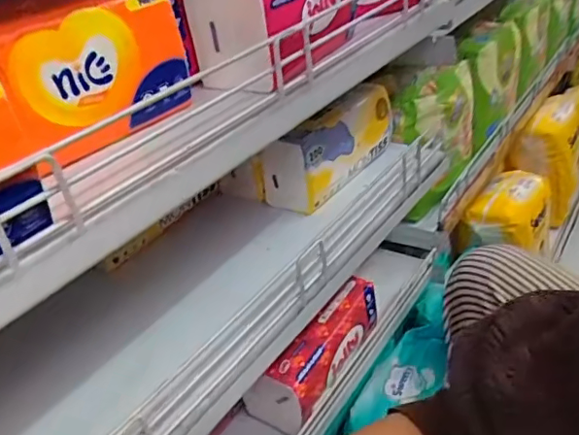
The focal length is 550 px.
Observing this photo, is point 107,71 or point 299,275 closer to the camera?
point 107,71

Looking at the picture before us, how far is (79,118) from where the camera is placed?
36.7cm

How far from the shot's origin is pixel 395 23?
581 millimetres

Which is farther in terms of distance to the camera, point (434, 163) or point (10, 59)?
point (434, 163)

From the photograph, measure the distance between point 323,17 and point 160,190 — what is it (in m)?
0.211

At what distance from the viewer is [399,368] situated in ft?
2.499

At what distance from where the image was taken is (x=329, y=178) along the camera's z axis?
66.6cm

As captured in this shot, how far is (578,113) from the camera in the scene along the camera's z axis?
4.262 feet

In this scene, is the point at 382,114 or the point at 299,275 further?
the point at 382,114

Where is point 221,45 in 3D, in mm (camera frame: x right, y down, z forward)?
(-55, -140, 449)

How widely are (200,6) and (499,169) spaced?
2.856ft

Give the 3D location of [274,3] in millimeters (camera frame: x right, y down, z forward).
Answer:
(-12, -164, 424)

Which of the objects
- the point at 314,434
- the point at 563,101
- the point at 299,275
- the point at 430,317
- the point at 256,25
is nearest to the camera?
the point at 256,25

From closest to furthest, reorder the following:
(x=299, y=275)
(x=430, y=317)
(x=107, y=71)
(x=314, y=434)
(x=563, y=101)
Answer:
1. (x=107, y=71)
2. (x=299, y=275)
3. (x=314, y=434)
4. (x=430, y=317)
5. (x=563, y=101)

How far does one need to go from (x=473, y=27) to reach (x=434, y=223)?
13.57 inches

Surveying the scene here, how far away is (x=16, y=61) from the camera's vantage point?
329 mm

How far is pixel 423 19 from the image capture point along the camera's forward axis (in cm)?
61.2

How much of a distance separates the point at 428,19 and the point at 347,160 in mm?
186

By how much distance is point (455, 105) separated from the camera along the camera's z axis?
826 mm

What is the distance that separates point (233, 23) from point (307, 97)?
8.2cm

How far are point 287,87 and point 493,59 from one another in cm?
68.3

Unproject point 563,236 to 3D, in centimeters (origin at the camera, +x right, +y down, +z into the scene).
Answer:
(66.9, 4.6, 135.1)

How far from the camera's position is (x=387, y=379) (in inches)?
29.38
